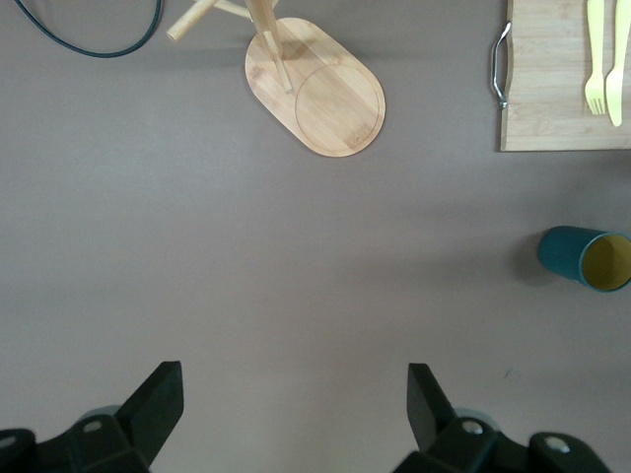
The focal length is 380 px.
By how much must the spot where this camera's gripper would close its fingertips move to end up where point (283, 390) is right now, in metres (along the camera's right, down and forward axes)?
(-0.047, 0.183, 0.460)

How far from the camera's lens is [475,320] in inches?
24.08

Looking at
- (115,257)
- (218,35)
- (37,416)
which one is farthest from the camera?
(37,416)

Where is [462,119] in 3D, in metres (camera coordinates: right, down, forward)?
(0.213, -0.179, 0.561)

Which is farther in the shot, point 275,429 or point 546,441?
point 275,429

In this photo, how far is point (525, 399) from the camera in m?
0.635

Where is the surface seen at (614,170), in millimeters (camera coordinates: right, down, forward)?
(452, -107, 578)

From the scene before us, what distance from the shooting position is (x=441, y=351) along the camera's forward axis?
0.618 meters

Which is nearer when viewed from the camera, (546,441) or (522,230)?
(546,441)

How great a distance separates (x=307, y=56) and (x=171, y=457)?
67.6 cm

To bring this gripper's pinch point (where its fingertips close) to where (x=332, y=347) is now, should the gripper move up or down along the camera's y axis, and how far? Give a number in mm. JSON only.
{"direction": "down", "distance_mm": 109}

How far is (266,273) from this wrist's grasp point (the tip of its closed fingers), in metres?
0.434

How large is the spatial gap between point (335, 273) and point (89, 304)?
0.389 metres

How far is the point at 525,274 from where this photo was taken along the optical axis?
60.2 cm

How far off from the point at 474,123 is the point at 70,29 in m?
0.593

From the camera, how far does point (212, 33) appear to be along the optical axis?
0.537 meters

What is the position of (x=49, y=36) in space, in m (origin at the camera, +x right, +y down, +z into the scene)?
(-0.377, -0.286, 0.532)

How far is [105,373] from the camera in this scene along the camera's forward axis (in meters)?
0.614

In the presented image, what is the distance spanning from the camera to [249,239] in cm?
58.4

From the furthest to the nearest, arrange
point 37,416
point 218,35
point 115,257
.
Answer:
point 37,416 → point 115,257 → point 218,35

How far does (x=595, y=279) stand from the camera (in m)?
0.539

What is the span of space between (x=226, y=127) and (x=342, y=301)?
31.5 centimetres

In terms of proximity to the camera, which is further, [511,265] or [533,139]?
[511,265]

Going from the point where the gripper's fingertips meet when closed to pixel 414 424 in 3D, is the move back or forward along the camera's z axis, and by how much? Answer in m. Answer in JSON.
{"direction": "back", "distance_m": 0.026}

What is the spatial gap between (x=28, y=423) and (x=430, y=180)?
75.6 cm

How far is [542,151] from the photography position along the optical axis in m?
0.570

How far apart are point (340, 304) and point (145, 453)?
0.490 m
